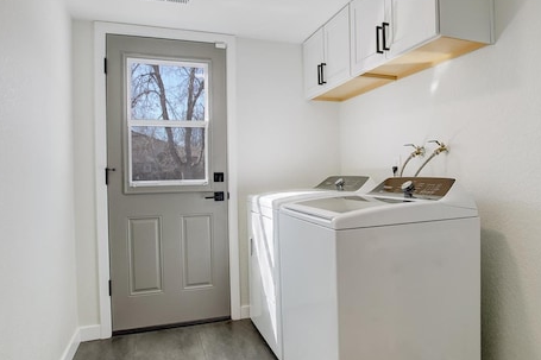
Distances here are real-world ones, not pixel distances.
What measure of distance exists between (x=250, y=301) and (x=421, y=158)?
1.71 metres

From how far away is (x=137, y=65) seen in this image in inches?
118

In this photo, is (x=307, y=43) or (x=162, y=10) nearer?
(x=162, y=10)

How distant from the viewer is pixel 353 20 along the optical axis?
2.41 meters

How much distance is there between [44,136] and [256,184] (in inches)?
60.0

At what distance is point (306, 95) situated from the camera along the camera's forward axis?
3253 millimetres

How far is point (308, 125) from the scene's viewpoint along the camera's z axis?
331cm

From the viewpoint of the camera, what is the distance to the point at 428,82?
220 centimetres

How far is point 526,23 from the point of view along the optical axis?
1.60m

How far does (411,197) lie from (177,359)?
1.76 m

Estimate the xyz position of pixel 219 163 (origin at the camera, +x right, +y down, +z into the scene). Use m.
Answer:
(-0.40, -0.13, 3.11)

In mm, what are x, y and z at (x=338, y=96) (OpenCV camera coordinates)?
(576, -699, 3174)

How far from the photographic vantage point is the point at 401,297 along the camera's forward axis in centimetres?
157

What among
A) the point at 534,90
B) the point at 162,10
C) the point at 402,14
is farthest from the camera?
the point at 162,10

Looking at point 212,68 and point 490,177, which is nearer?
point 490,177

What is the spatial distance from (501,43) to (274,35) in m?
1.80

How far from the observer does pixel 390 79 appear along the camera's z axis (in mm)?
2503

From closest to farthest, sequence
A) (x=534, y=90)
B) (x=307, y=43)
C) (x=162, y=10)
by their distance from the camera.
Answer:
(x=534, y=90), (x=162, y=10), (x=307, y=43)

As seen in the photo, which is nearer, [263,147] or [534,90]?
[534,90]

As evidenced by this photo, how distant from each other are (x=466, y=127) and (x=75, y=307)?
2.77 m

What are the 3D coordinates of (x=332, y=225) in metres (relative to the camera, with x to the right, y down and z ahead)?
(0.25, 0.18, 1.50)

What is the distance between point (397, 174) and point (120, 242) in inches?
80.9

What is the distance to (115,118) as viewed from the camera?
9.60 feet
